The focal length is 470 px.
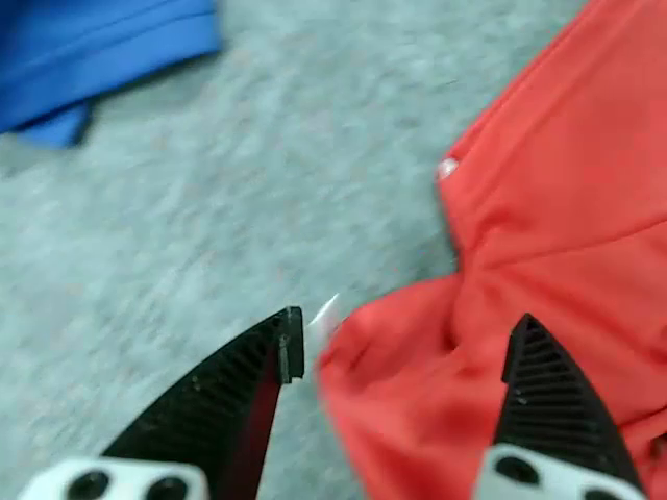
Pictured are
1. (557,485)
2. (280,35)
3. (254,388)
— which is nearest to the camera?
(557,485)

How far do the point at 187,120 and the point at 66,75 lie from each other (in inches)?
1.79

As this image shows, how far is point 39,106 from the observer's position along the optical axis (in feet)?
0.580

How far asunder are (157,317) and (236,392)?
0.113 meters

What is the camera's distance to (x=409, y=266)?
201 millimetres

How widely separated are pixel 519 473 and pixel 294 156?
139 millimetres

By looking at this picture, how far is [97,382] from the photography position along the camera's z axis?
0.664 ft

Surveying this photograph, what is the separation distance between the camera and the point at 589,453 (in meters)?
0.079

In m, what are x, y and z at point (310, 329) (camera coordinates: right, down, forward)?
(-0.004, 0.037, 0.202)

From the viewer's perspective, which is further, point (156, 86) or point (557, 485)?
point (156, 86)

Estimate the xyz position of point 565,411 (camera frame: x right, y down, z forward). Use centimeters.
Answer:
(4.5, 3.1, 8.8)

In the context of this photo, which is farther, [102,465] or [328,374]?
[328,374]

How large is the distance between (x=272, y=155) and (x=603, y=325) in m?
0.154

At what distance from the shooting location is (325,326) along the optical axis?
0.202m

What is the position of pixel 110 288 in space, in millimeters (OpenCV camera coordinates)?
(-85, 18, 195)

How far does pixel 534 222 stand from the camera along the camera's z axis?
0.204 m

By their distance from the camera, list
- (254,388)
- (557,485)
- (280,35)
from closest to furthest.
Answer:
(557,485), (254,388), (280,35)

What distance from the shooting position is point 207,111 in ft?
0.601

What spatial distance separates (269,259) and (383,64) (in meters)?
0.089

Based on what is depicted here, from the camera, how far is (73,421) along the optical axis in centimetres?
20.5

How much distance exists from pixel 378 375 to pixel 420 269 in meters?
0.050

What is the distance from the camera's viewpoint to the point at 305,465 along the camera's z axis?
0.217m
